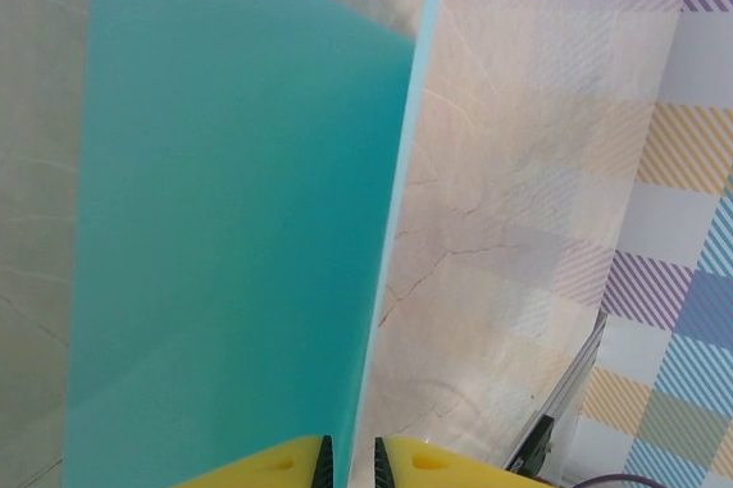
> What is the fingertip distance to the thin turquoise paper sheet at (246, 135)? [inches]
2.8 in
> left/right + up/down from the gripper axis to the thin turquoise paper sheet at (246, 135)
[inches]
0.9 in to the left, 2.0 in up
